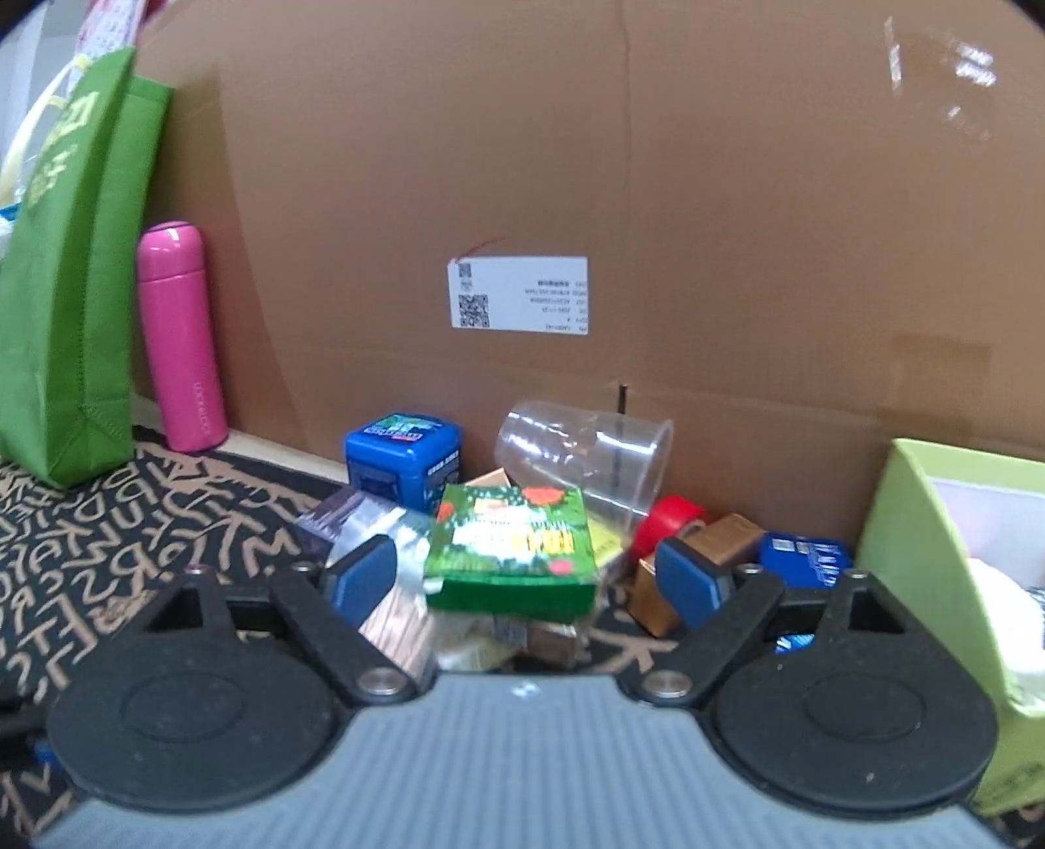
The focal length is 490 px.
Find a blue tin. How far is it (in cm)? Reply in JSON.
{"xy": [405, 464], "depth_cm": 25.5}
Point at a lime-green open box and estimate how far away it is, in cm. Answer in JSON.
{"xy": [915, 556], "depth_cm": 14.7}
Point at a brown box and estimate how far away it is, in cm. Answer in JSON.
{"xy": [719, 543], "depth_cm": 22.3}
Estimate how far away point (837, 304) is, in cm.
19.0
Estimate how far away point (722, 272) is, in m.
0.206
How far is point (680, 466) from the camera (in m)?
0.253
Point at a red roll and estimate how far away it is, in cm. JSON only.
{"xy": [673, 523], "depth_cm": 22.4}
